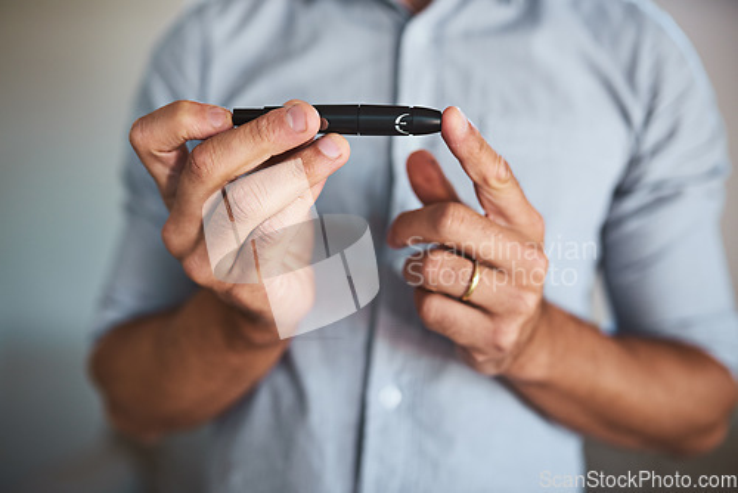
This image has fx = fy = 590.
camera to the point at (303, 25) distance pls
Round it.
It's about 44 cm away.
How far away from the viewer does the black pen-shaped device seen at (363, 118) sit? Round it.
Around 31 cm.
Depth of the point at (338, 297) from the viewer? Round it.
The camera is 38 cm from the point at (338, 297).
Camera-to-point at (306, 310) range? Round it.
Somewhere near 38 cm.
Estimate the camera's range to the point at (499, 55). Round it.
Its depth is about 41 cm.
